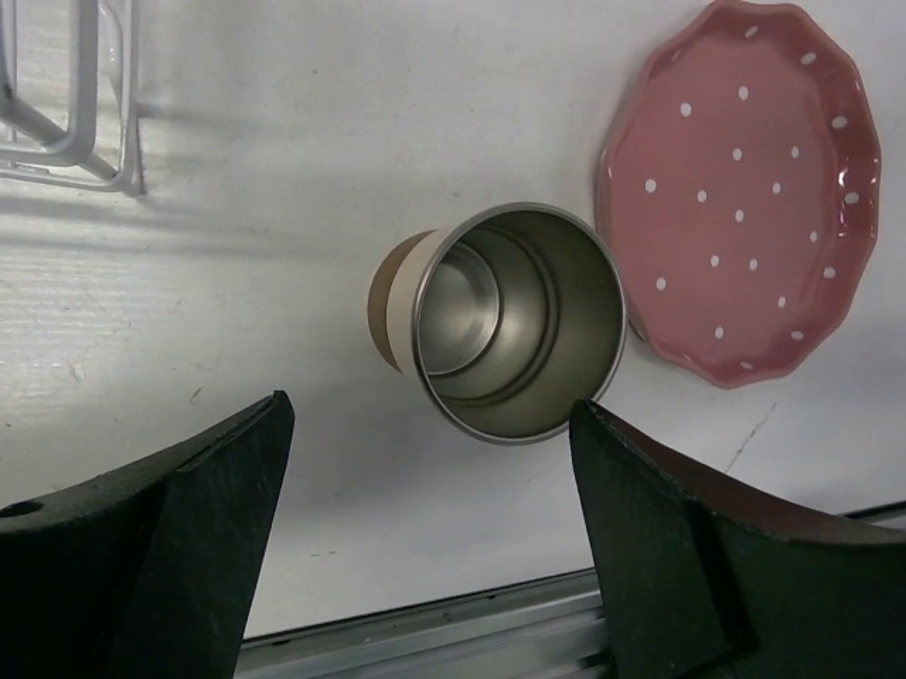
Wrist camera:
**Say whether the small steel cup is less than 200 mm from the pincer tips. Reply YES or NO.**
YES

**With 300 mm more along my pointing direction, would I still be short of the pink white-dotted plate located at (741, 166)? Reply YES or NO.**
NO

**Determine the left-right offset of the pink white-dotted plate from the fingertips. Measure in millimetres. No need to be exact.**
I'd say 160 mm right.

